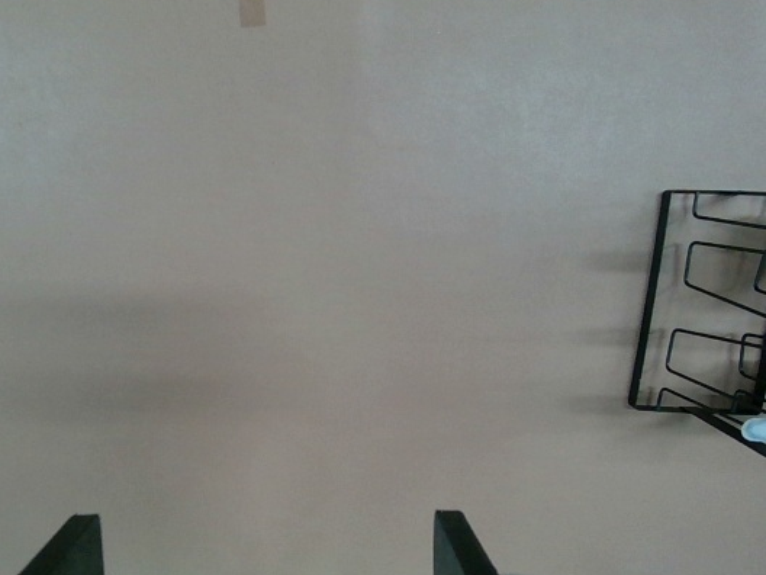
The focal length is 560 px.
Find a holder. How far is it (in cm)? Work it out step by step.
Position in the image: (665, 304)
Endpoints: (696, 415), (702, 191)
Size in pixels = √((702 - 696)² + (415 - 191)²) = 224 px
Actual size ≈ 22.9 cm
Depth = focal length × actual size / size in pixels = 560 × 22.9 / 224 = 57.2 cm
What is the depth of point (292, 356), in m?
0.59
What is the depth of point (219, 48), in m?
0.53
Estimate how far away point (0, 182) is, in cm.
56.5
